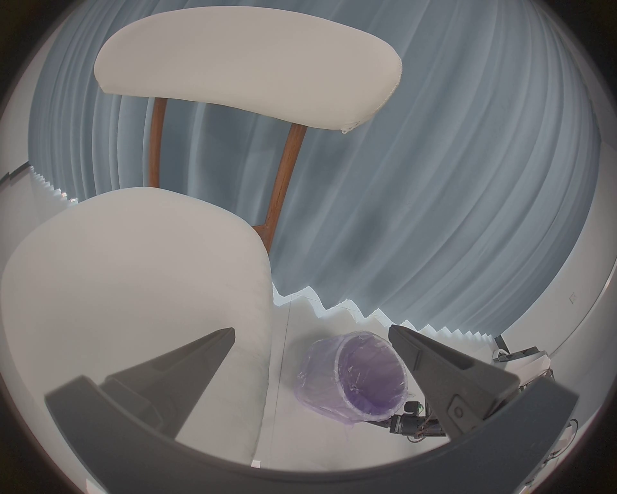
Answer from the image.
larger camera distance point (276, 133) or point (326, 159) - point (326, 159)
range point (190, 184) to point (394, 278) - 0.789 m
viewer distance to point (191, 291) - 0.140 m
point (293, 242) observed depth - 0.550 m
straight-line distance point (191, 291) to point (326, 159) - 0.420 m
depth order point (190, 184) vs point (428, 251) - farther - point (428, 251)
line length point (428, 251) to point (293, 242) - 0.485 m
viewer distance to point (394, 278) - 0.625 m
